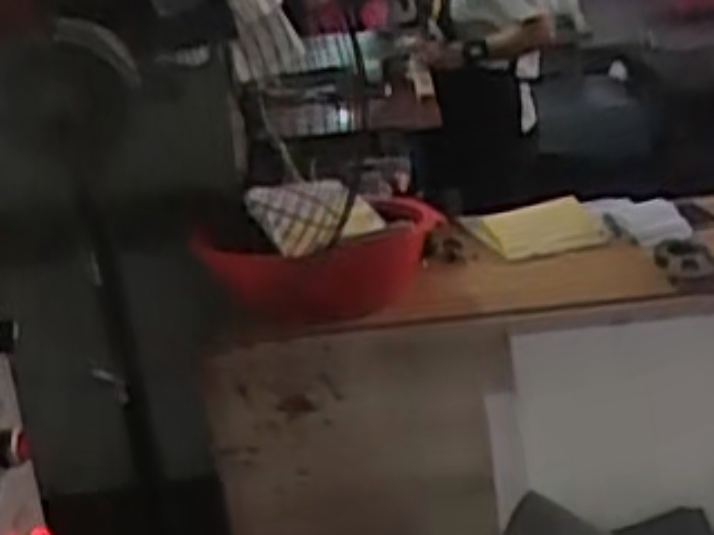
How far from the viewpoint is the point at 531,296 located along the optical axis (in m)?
2.279

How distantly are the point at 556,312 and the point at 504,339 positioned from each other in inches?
6.33

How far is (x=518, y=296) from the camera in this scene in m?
2.292

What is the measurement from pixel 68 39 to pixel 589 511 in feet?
3.866

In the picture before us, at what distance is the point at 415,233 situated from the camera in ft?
8.239

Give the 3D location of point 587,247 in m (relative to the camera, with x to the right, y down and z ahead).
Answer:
(0.488, -0.043, 2.658)

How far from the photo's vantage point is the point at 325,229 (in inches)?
63.12

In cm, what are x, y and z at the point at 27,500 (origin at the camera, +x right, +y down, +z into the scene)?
(-25.8, 18.4, 103.0)

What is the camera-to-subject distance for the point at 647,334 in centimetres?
218.6

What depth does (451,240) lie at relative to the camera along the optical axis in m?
2.794

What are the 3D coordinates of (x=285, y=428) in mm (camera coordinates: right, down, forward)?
(-124, 283, 2244)

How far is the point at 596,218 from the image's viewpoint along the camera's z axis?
2.784m

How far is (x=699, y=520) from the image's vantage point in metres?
2.093

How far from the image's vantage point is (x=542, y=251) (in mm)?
2648
